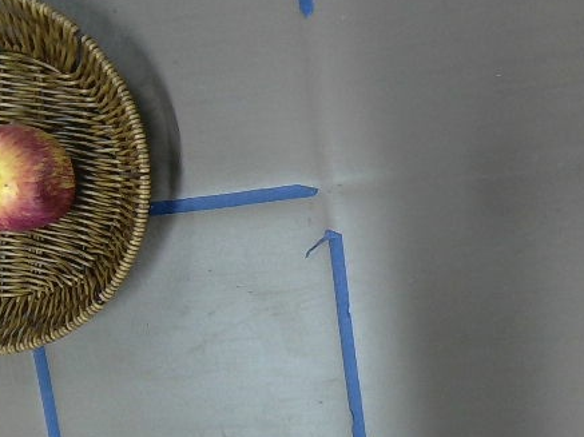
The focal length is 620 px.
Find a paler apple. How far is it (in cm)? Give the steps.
Position in the image: (12, 182)
Opposite edges: (12, 124), (12, 230)
Size in pixels = 230 - 124 = 106 px
Real size: about 7.0 cm
Distance = focal length * real size / size in pixels = 620 * 7.0 / 106 = 40.9 cm
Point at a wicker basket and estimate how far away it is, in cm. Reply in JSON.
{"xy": [15, 64], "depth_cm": 43.3}
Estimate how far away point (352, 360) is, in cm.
46.2
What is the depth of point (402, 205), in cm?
44.1
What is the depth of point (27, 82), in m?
0.434
